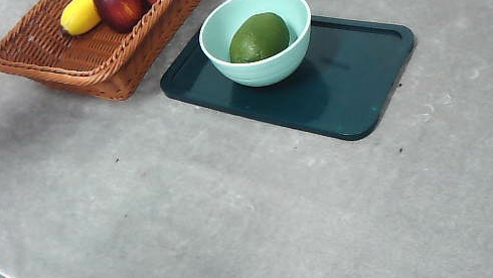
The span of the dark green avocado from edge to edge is 6.2 centimetres.
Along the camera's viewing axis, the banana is 58.1 centimetres out.
